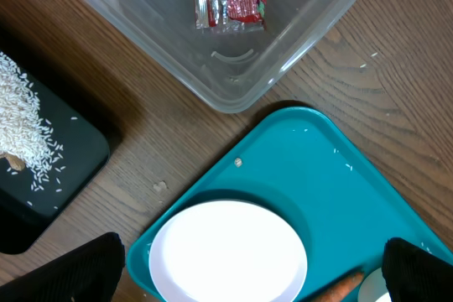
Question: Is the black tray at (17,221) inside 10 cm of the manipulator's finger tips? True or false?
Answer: false

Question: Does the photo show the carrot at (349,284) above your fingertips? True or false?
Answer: false

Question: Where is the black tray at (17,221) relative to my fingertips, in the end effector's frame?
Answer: left: 27.6 cm, down: 13.9 cm and forward: 17.6 cm

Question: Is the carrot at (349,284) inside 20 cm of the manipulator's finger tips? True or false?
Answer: false

